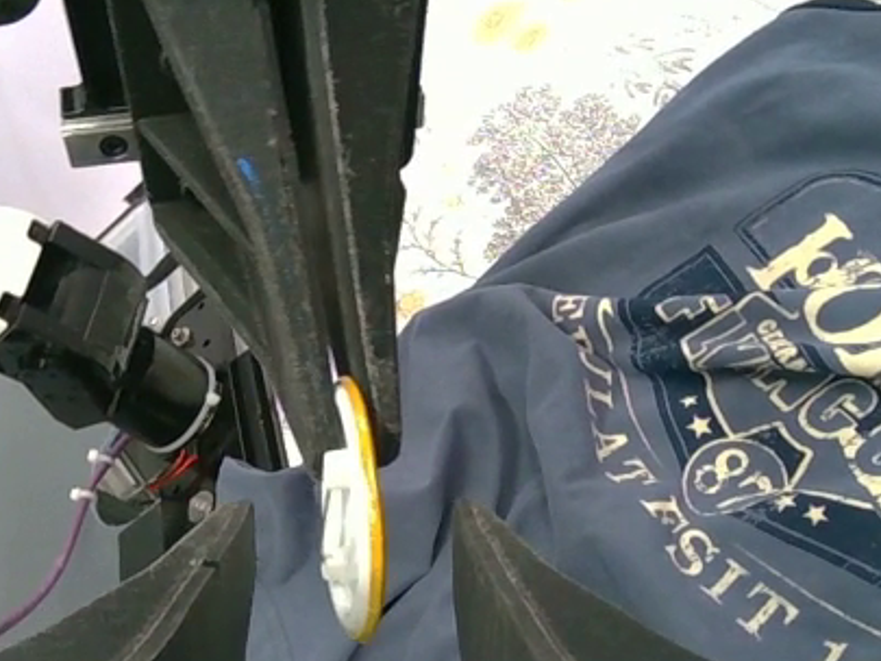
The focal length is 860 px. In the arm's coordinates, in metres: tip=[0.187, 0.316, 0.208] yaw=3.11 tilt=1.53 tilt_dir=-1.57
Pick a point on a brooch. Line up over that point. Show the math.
Brooch: pixel (355, 507)
Going straight down, the gripper lands at: (351, 517)
Gap right in the picture ≈ 0.012 m
Gap up in the picture ≈ -0.009 m
Picture right, in the arm's axes = (cos(yaw), sin(yaw)) = (cos(3.11), sin(3.11)) = (-1.000, 0.032)
Picture up, in the arm's axes = (-sin(yaw), cos(yaw)) = (-0.032, -1.000)
Move = gap right * picture right + gap up * picture up = 0.012 * (-1.000, 0.032) + (-0.009) * (-0.032, -1.000) = (-0.012, 0.009) m
Goal = tip + move = (0.187, 0.316) + (-0.012, 0.009) = (0.175, 0.325) m
Length of the move = sqrt((-0.012)^2 + 0.009^2) = 0.015 m
Already lined up (within 0.02 m)? 0.015 < 0.02, so yes
